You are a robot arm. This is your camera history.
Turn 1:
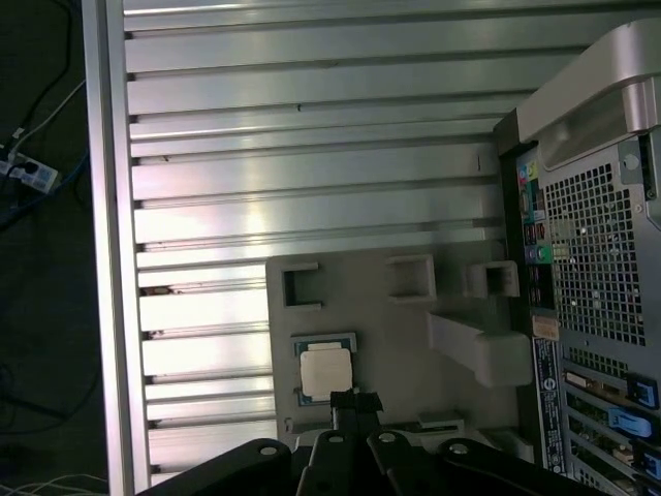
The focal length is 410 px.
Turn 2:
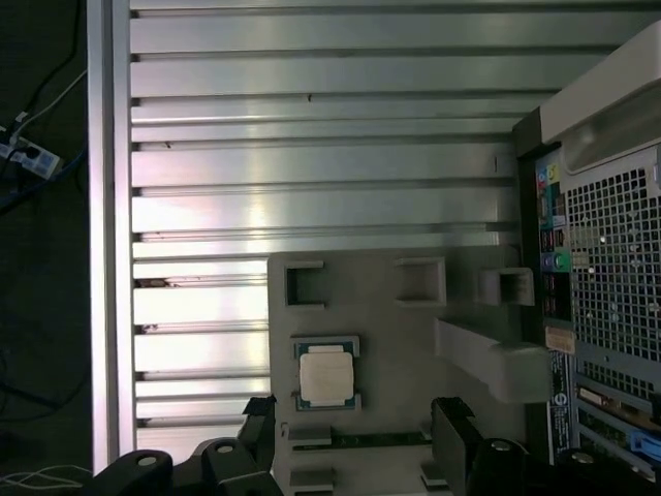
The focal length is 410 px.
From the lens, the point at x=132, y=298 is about 35.0 centimeters away.
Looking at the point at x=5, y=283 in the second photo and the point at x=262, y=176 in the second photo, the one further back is the point at x=5, y=283 in the second photo.
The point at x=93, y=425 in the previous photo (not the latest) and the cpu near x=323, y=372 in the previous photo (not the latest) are 114.8 centimeters apart.
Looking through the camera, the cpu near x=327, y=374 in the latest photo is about 33.0 centimeters away.
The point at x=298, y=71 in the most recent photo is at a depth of 36.0 centimeters.
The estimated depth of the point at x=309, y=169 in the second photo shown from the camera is 35.7 centimeters.
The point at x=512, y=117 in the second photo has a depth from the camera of 36.4 centimeters.
